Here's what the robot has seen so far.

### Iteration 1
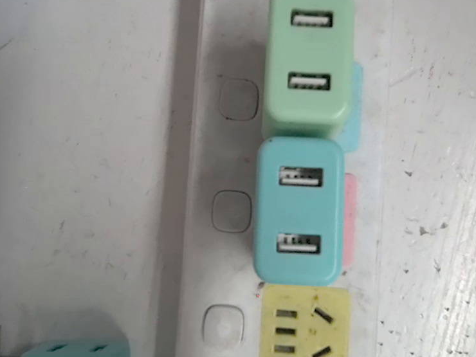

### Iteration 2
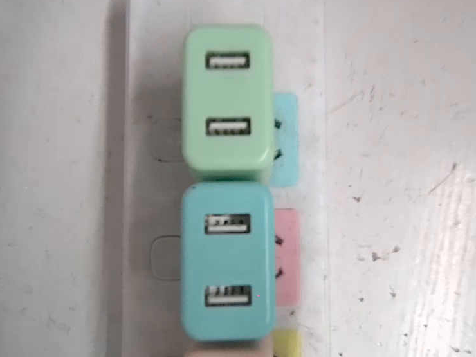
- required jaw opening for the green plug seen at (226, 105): 0.026 metres
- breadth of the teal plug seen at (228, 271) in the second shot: 0.026 metres
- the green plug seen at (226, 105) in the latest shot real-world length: 0.041 metres
